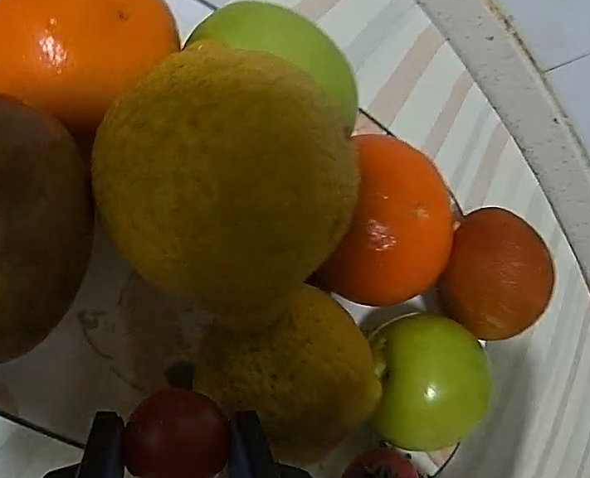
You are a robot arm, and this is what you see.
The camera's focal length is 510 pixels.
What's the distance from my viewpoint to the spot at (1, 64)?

11.1 cm

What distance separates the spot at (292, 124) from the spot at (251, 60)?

1.7 cm

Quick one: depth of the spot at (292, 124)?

9.5 cm

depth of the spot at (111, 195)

9.9 cm

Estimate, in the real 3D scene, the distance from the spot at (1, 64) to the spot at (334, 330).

11.4 cm

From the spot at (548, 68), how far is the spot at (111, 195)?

31.7 cm

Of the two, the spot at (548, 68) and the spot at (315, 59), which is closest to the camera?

the spot at (315, 59)

